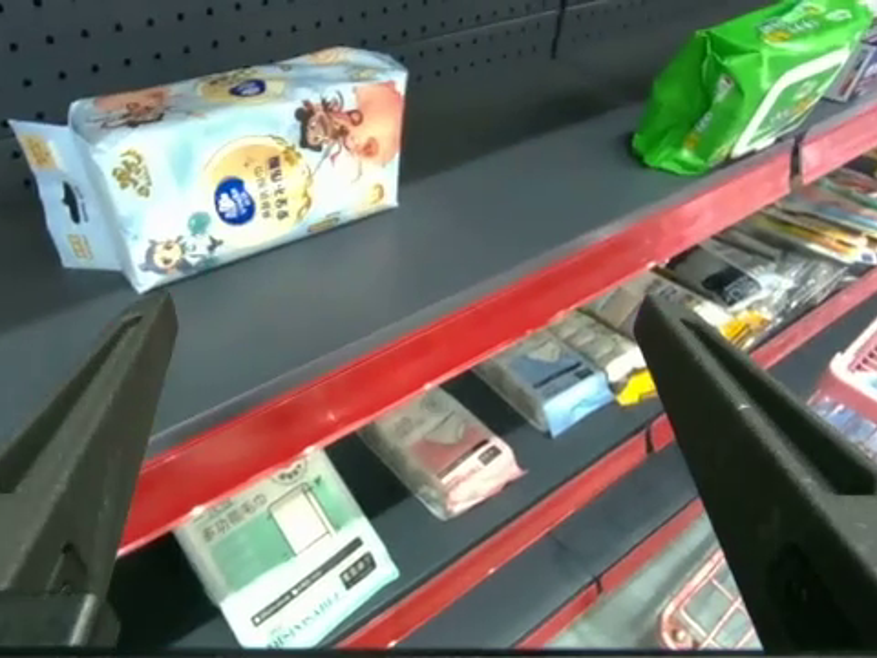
Operator: Distance from the pale printed pack at column 229, row 165 to the green pack at column 740, row 83? I need it in meters. Roughly is fine. Leave out the unit.
Robot: 0.39
Operator: please estimate depth for the pale printed pack at column 229, row 165
I need it in meters. Roughly is fine. Leave out the unit.
Robot: 0.38
Operator: Estimate the pale printed pack at column 229, row 165's real width, not how big it looks in the image. I need it in meters. Roughly is fine. Leave out the unit.
Robot: 0.12
Operator: The pale printed pack at column 229, row 165 — real length? I need it in meters. Roughly is fine. Leave out the unit.
Robot: 0.26
Operator: distance from camera to the green pack at column 740, row 83? I need it in meters. Roughly is fine. Leave out the unit.
Robot: 0.45
